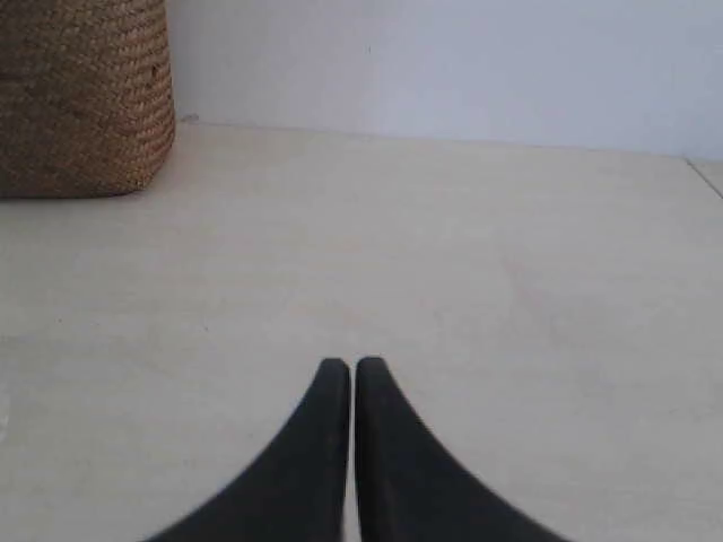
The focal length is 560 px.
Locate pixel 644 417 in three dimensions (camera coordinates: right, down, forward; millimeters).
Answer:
(171, 105, 337)

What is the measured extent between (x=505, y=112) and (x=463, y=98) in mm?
51

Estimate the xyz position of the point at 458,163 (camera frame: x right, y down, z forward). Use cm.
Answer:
(10.9, -8.7, 61.3)

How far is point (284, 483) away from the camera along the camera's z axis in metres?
0.071

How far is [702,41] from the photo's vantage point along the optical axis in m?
0.581

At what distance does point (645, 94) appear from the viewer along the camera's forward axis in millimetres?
618

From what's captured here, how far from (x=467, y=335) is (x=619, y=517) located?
0.458 feet

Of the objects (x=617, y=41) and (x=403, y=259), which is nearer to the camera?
(x=403, y=259)

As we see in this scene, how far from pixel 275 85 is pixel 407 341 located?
14.79 inches

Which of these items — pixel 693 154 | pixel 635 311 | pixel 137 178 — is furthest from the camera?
pixel 693 154

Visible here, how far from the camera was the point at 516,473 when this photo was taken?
0.986 feet

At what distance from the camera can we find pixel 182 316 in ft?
1.276

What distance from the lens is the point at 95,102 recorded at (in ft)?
1.499

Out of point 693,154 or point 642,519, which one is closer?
point 642,519

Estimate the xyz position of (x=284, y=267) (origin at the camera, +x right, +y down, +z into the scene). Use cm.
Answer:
(-6.0, 2.0, 44.1)

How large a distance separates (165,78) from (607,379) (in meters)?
0.448

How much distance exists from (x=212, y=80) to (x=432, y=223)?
311 mm

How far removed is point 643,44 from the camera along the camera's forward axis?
1.922 feet

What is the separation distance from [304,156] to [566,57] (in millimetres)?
299

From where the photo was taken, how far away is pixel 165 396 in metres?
0.332

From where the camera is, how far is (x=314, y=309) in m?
0.402

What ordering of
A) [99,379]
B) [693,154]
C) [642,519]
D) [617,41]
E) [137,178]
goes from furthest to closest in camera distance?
[693,154] > [617,41] > [137,178] > [99,379] > [642,519]

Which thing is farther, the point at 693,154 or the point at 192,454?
the point at 693,154
